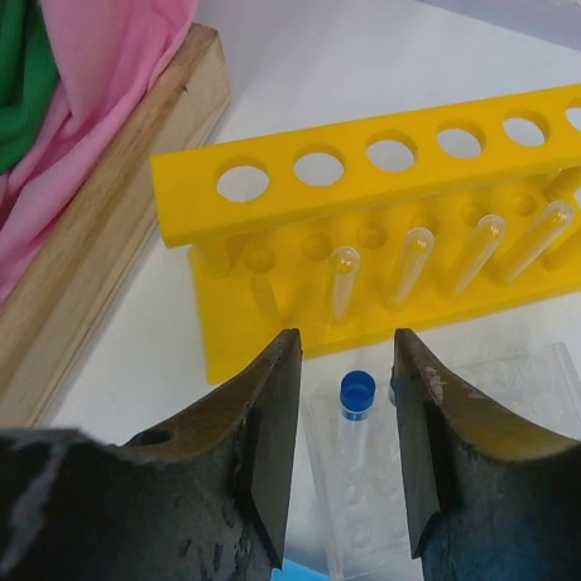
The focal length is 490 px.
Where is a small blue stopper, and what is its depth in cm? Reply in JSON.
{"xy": [359, 385], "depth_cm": 17.6}
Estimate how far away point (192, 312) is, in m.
0.267
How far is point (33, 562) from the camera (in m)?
0.030
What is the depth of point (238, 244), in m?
0.269
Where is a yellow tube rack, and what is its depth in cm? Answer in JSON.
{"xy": [451, 239], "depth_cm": 28.3}
